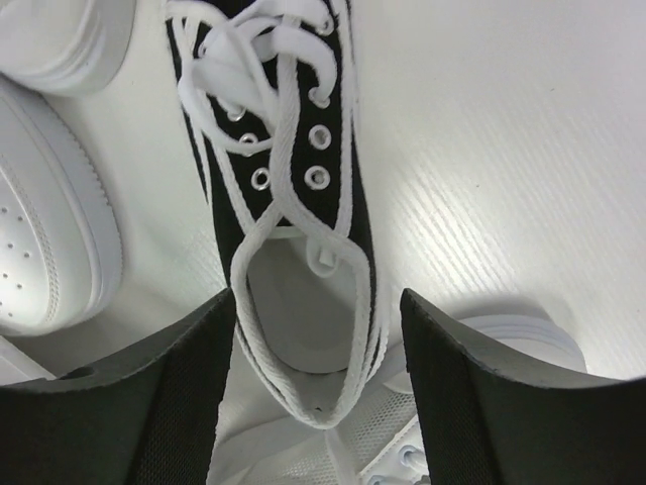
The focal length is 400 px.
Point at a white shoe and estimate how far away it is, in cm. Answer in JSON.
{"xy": [59, 236], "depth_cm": 19.4}
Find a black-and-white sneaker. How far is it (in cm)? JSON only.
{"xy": [265, 66], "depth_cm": 13.7}
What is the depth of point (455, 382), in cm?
8.7
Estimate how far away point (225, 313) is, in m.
0.131
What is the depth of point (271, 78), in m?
0.137
